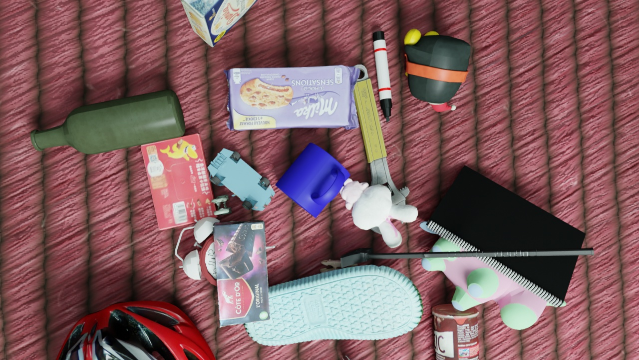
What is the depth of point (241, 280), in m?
0.654
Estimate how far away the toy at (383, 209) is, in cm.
70.8
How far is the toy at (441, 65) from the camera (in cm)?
71.5
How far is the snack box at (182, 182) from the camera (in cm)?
70.3
